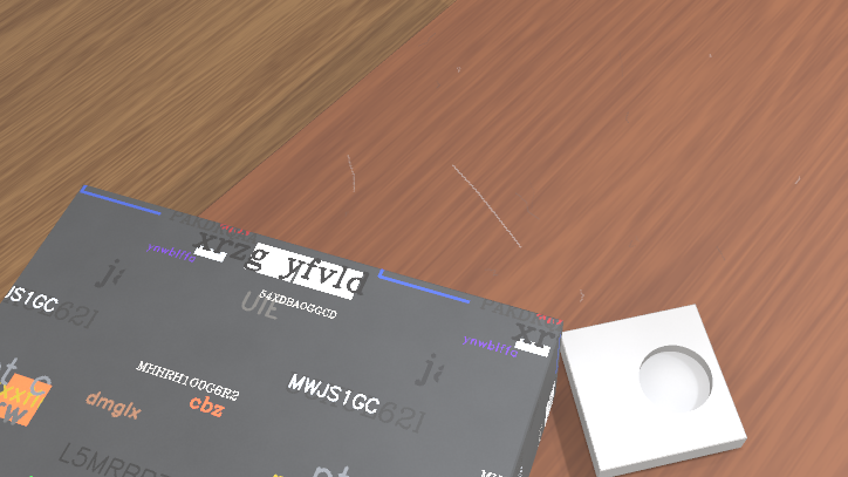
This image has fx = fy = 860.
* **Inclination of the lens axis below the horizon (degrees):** 57 deg
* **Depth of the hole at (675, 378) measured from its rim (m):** 0.007 m
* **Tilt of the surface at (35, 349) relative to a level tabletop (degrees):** 0 deg
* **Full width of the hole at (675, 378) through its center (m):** 0.035 m
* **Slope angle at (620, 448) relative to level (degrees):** 0 deg
